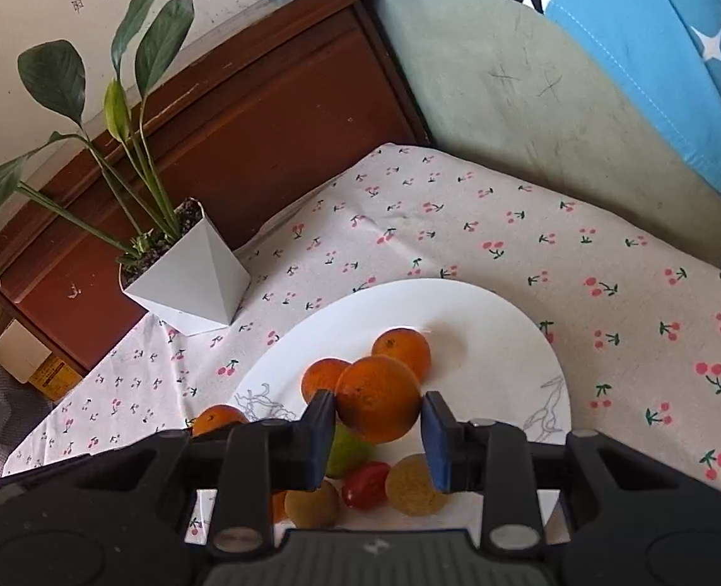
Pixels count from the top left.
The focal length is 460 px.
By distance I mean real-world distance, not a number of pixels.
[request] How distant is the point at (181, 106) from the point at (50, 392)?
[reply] 18.3 in.
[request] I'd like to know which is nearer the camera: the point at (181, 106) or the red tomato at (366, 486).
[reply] The red tomato at (366, 486).
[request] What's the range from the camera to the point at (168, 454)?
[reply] 3.1 in.
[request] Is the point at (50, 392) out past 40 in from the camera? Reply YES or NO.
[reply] NO.
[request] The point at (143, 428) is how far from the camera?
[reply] 13.2 in.
